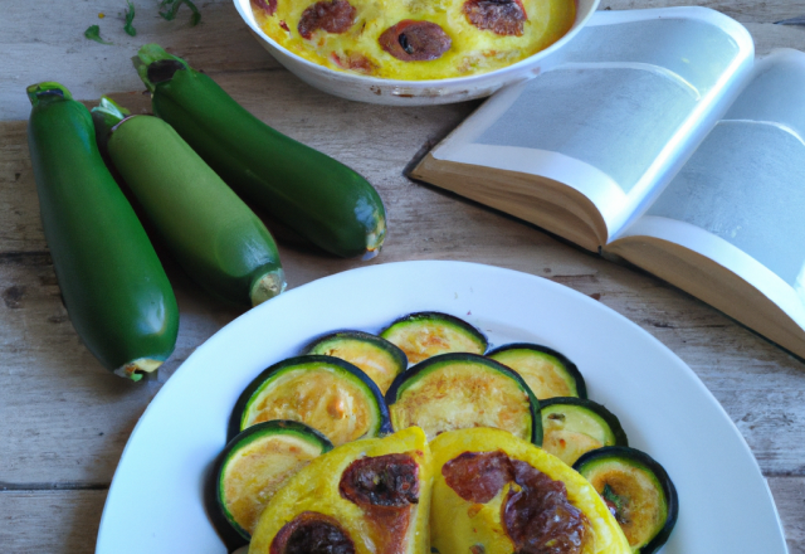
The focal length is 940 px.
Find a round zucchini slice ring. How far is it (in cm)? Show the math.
Position in the image: (315, 399)
Edge pixels: (240, 394), (385, 404)
Size in the image = sqrt((385 - 240)**2 + (404 - 394)**2) = 145 px
Physical size ~ 6.0 cm
Depth = focal length * physical size / size in the image = 940 * 6.0 / 145 = 38.9 cm
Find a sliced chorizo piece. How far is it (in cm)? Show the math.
Position in the image: (381, 481)
Edge pixels: (340, 484), (418, 479)
Size in the image = sqrt((418 - 340)**2 + (484 - 479)**2) = 78 px
Physical size ~ 2.8 cm
Depth = focal length * physical size / size in the image = 940 * 2.8 / 78 = 33.7 cm
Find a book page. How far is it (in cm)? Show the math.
Position in the image: (613, 106)
Edge pixels: (439, 159), (749, 38)
Size in the image = sqrt((749 - 439)**2 + (159 - 38)**2) = 333 px
Physical size ~ 17.4 cm
Depth = focal length * physical size / size in the image = 940 * 17.4 / 333 = 49.1 cm
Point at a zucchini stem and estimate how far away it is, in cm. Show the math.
Position in the image: (160, 64)
Edge pixels: (132, 62), (189, 67)
Size in the image = sqrt((189 - 132)**2 + (67 - 62)**2) = 57 px
Physical size ~ 3.0 cm
Depth = focal length * physical size / size in the image = 940 * 3.0 / 57 = 49.5 cm
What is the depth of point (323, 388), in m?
0.39
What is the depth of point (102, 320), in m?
0.39
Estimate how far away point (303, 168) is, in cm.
44.9
